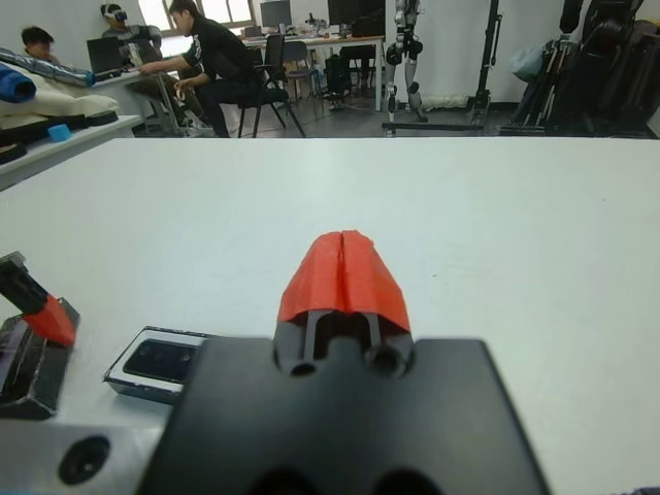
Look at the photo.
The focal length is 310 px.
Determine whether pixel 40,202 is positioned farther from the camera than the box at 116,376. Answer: Yes.
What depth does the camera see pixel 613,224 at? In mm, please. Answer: ~331 millimeters.
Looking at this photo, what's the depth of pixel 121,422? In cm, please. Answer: ~21.1 centimeters.
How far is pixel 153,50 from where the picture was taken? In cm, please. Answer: ~281.2 centimeters.
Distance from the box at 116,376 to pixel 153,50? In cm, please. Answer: ~368.0 centimeters.
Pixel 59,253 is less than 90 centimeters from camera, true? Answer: Yes.
